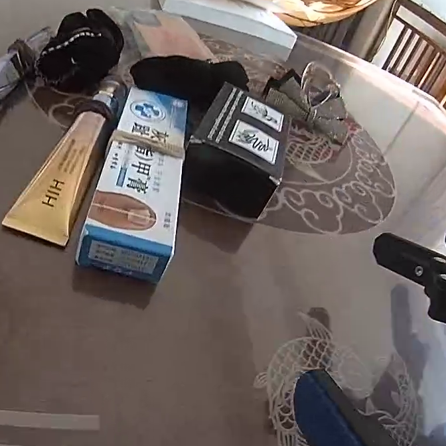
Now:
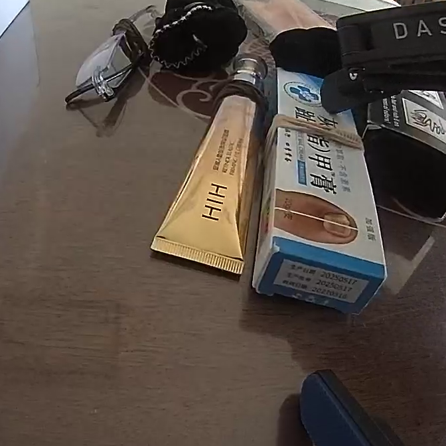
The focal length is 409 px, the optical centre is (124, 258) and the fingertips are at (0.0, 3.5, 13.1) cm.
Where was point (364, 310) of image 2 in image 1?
[164, 280]
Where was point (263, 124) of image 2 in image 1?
[108, 135]
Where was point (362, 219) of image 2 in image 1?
[162, 213]
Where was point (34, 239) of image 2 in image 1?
out of view
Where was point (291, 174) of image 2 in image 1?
[111, 178]
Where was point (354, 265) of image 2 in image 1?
[147, 246]
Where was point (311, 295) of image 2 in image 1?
[117, 267]
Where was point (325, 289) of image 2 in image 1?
[126, 263]
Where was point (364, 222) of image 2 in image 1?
[163, 215]
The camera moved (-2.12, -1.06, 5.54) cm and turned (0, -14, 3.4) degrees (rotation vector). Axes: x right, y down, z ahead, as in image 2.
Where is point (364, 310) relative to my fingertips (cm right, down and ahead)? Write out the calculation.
In image 1: (164, 280)
Lens distortion: too large to triangulate
Depth ≈ 13.0 cm
Right of the camera ≈ 8.7 cm
Down from the camera ≈ 1.9 cm
From the fingertips = (right, down, depth) − fingertips = (8.7, 1.9, 13.0) − (0.0, 3.5, 13.1) = (8.7, -1.6, -0.1) cm
Between the fingers? no
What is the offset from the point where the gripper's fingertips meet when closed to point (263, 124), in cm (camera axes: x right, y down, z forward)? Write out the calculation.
In image 1: (108, 135)
Lens distortion: too large to triangulate
Depth ≈ 17.4 cm
Right of the camera ≈ 6.4 cm
Down from the camera ≈ -6.2 cm
From the fingertips = (right, down, depth) − fingertips = (6.4, -6.2, 17.4) − (0.0, 3.5, 13.1) = (6.4, -9.7, 4.3) cm
Between the fingers? no
